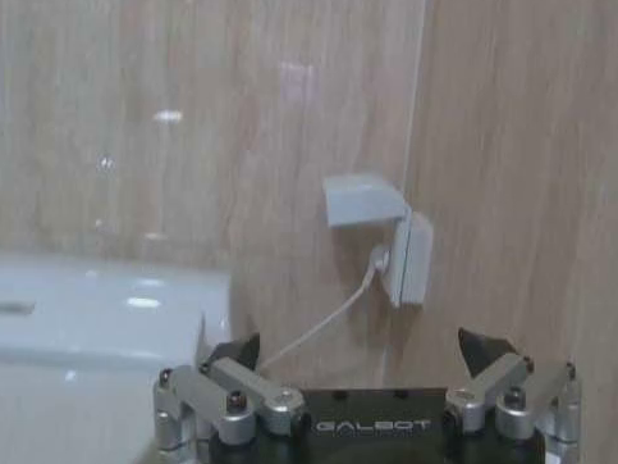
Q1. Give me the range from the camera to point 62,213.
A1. Around 56.0 centimeters.

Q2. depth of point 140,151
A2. Around 56.0 centimeters.

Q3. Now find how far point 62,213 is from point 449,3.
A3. Around 56.6 centimeters.

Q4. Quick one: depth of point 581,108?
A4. Around 28.3 centimeters.

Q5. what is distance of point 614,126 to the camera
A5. Around 25.1 centimeters.

